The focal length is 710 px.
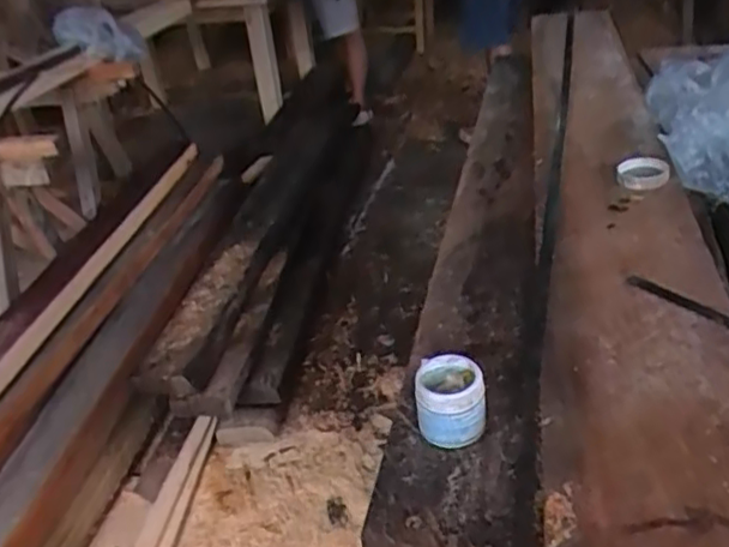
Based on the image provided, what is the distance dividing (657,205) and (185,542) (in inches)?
50.42

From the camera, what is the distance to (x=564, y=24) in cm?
160.0

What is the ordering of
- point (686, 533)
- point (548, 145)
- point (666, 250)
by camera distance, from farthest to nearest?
point (548, 145) > point (666, 250) > point (686, 533)

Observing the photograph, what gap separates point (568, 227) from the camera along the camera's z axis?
0.942m

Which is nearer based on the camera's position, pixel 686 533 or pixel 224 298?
pixel 686 533

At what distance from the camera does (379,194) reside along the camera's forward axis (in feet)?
9.028

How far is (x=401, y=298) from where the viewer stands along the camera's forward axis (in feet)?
7.604

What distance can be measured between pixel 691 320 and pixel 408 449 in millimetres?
328

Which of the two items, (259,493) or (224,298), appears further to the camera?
(224,298)

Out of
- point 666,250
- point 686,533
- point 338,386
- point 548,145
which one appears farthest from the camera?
point 338,386

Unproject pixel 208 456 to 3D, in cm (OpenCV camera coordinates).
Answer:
(-40.1, 46.8, 182.3)

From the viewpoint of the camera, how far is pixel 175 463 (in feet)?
5.895

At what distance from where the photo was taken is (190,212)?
6.924 ft

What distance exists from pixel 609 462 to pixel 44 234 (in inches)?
80.09

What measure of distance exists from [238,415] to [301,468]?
0.211 metres

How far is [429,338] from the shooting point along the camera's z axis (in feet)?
2.851

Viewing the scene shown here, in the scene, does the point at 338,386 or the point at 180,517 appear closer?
the point at 180,517

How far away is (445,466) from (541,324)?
19.4 cm

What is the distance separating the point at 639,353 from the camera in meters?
0.729

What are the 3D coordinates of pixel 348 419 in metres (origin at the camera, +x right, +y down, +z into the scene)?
(-0.044, 0.395, 1.928)

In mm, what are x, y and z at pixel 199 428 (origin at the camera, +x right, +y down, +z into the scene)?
(-420, 395, 1813)

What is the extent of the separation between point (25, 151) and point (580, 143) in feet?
4.085

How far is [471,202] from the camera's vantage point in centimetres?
115.0
